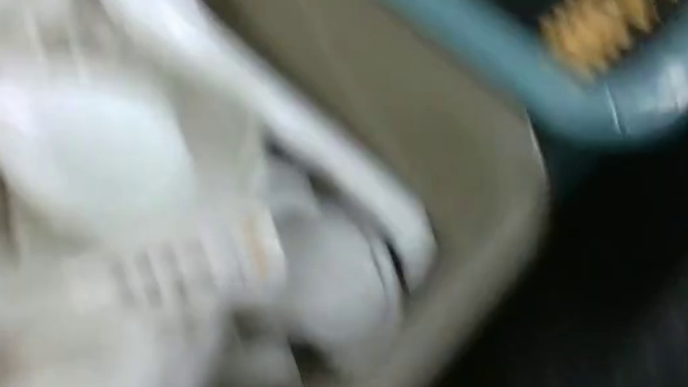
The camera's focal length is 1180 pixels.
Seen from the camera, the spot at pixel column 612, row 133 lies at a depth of fourteen inches.
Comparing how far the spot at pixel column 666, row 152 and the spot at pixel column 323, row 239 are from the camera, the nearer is the spot at pixel column 323, row 239.
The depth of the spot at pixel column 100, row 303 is thirteen inches.
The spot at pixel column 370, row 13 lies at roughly fourteen inches from the camera.
